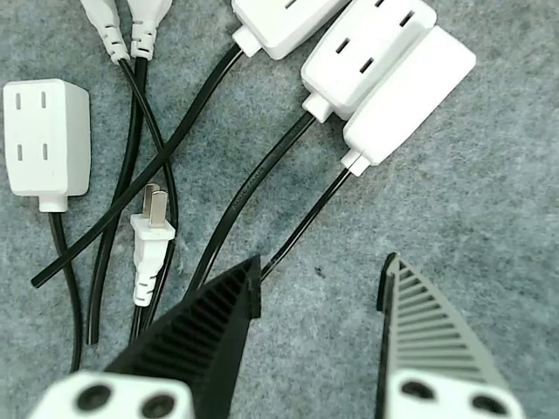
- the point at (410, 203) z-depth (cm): 17
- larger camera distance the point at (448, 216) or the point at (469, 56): point at (448, 216)
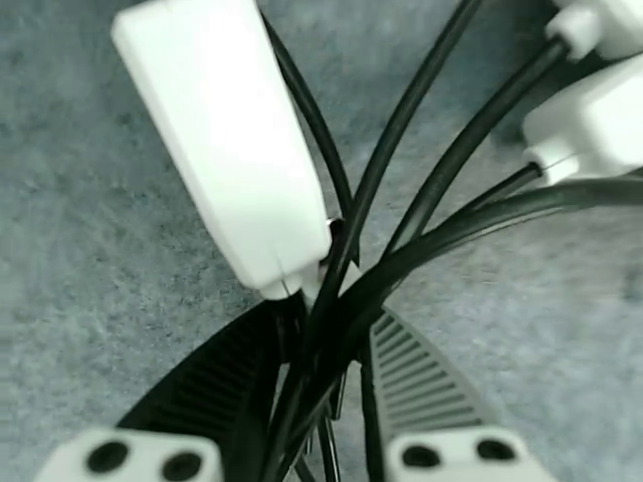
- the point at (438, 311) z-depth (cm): 14
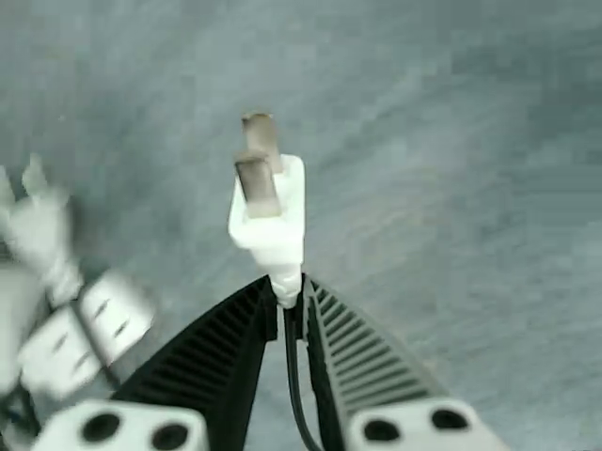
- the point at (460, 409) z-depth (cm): 8
